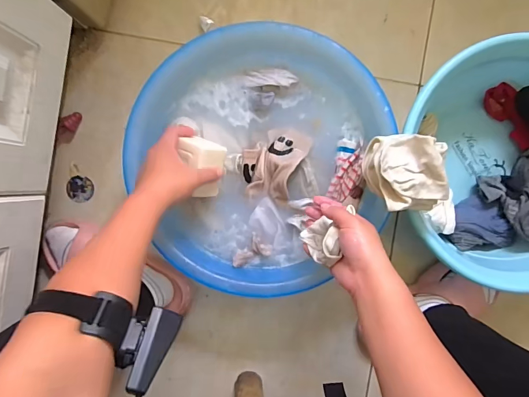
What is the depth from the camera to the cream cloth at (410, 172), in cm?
43.1
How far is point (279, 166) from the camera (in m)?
0.501
